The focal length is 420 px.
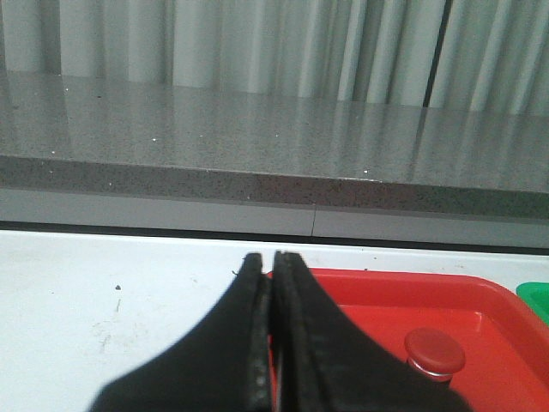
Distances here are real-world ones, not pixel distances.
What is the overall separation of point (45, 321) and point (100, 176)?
0.186 m

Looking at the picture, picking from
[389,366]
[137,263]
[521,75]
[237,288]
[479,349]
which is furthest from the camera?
[521,75]

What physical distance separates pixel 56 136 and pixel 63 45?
54.7cm

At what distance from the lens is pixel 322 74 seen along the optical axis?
44.97 inches

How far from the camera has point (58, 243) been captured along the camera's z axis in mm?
504

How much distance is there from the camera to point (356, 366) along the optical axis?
6.6 cm

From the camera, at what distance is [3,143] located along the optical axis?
0.530 metres

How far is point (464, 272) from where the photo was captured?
1.723 feet

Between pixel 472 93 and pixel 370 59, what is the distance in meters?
0.312

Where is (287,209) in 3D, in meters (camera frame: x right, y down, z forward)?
(0.016, 0.030, 0.547)

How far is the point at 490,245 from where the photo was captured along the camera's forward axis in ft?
1.929

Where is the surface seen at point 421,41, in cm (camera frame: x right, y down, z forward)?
(38.7, -38.4, 112.0)

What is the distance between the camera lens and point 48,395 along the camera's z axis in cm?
30.5

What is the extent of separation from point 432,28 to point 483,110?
28.2 cm

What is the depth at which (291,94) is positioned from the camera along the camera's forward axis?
1162 millimetres

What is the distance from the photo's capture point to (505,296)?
0.428 m

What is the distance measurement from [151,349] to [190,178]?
21.6 cm

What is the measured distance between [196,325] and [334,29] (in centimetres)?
113.2

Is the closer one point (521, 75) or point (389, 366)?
point (389, 366)

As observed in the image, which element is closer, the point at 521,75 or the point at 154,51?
the point at 154,51

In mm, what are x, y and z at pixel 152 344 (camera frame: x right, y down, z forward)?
(-105, 135, 362)

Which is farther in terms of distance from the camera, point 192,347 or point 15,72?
point 15,72

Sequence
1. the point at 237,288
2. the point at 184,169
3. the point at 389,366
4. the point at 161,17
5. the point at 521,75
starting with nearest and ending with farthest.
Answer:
the point at 389,366
the point at 237,288
the point at 184,169
the point at 161,17
the point at 521,75
